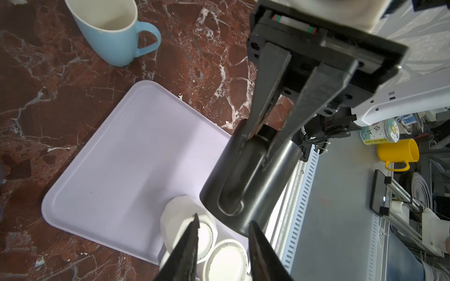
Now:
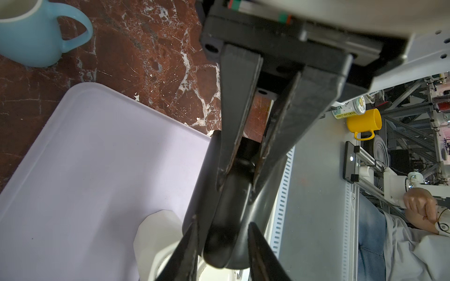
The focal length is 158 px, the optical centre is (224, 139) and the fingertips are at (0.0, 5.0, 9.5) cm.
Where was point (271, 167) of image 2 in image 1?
[285, 140]
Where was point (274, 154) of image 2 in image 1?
[288, 128]
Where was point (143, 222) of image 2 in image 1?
[171, 201]
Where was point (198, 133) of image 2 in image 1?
[226, 133]
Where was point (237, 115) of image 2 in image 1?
[265, 93]
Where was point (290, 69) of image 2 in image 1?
[310, 66]
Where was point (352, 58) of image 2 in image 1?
[358, 63]
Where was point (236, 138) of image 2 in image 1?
[261, 111]
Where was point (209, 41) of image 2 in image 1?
[254, 40]
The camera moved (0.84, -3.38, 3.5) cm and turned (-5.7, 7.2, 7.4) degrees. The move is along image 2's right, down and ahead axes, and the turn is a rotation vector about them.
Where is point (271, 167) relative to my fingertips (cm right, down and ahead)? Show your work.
Match in image 1: (285, 140)
Lens distortion: small
Without the rotation = (285, 140) rotated by (5.7, -7.2, -7.4) degrees = (262, 118)
Shift in y = 118 - 167 = -49 px
Pixels from centre = 118 - 139 = -21 px
Depth = (focal length * move down - pixels from centre * move ahead) / shift = (158 * (-3.38) - (-21) * 3.5) / (-49) = (-534.04 - (-73.5)) / (-49) = -460.54 / (-49) = 9.4 cm
Right of the camera = (x - centre x) * depth / focal length = (271 - 224) * 9.4 / 158 = 2.8 cm
Down from the camera = (y - centre y) * depth / focal length = (167 - 139) * 9.4 / 158 = 1.7 cm
From the fingertips = (right, down, depth) - fingertips = (2.8, 1.7, 9.4) - (0.0, 5.0, 9.5) = (2.8, -3.3, -0.1) cm
Between the fingers? no
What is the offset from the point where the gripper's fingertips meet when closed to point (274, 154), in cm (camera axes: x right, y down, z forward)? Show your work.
Match in image 1: (288, 128)
Lens distortion: small
Without the rotation = (288, 128) rotated by (5.7, -7.2, -7.4) degrees = (264, 106)
Shift in y = 106 - 154 = -48 px
Pixels from centre = 106 - 139 = -33 px
Depth = (focal length * move down - pixels from centre * move ahead) / shift = (158 * (-3.38) - (-33) * 3.5) / (-48) = (-534.04 - (-115.5)) / (-48) = -418.54 / (-48) = 8.7 cm
Right of the camera = (x - centre x) * depth / focal length = (274 - 224) * 8.7 / 158 = 2.8 cm
Down from the camera = (y - centre y) * depth / focal length = (154 - 139) * 8.7 / 158 = 0.8 cm
From the fingertips = (right, down, depth) - fingertips = (2.8, 0.8, 8.7) - (0.0, 5.0, 9.5) = (2.8, -4.2, -0.8) cm
Between the fingers? no
